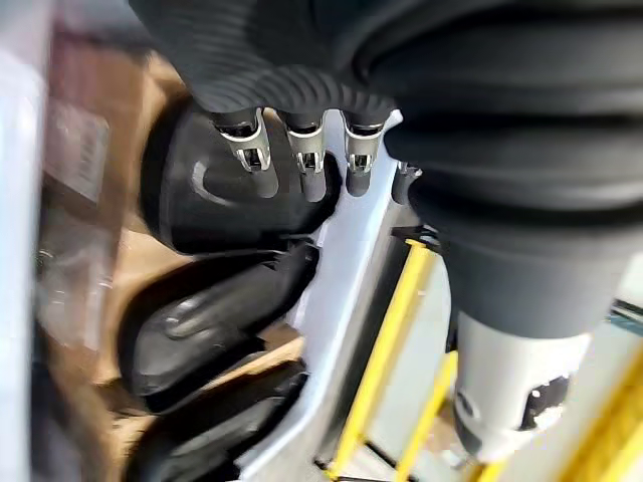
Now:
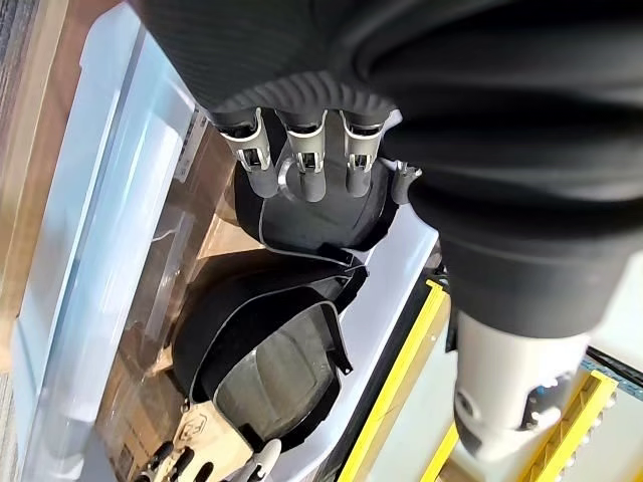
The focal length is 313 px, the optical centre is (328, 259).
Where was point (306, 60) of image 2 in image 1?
on the gripper
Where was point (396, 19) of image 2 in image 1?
on the gripper
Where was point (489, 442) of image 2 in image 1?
on the gripper
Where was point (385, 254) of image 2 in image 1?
[337, 231]
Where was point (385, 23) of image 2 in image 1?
on the gripper
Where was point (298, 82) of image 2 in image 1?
on the gripper
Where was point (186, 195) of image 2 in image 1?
[92, 209]
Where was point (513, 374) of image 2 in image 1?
on the gripper
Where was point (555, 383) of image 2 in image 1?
on the gripper
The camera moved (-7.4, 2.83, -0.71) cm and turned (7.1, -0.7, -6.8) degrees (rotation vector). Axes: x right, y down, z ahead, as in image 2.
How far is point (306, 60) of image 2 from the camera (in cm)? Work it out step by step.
Same point in image 1: it moves with the camera, so can't triangulate
Depth ≈ 6.8 cm
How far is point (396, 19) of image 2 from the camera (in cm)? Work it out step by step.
Same point in image 1: it moves with the camera, so can't triangulate
Depth ≈ 4.9 cm
